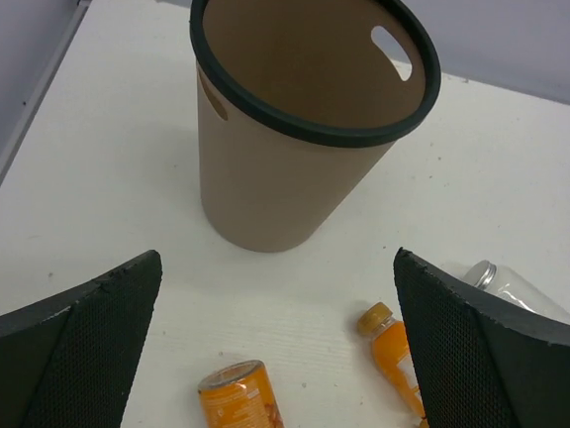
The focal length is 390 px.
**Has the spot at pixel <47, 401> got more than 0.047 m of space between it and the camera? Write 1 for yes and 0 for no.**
1

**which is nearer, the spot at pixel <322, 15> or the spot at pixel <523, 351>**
For the spot at pixel <322, 15> versus the spot at pixel <523, 351>, closer to the camera is the spot at pixel <523, 351>.

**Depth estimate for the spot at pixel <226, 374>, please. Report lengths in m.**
In this image, the depth of the spot at pixel <226, 374> is roughly 0.340 m.

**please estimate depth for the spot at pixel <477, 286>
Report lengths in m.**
Measured from the camera, the spot at pixel <477, 286> is 0.454 m away.

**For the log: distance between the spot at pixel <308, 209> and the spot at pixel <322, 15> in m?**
Straight-line distance, the spot at pixel <308, 209> to the spot at pixel <322, 15>: 0.181 m.

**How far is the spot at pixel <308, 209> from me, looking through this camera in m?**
The spot at pixel <308, 209> is at a depth of 0.350 m.

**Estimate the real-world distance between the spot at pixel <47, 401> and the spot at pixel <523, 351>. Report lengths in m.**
Measured in 3D, the distance from the spot at pixel <47, 401> to the spot at pixel <523, 351> is 0.096 m.

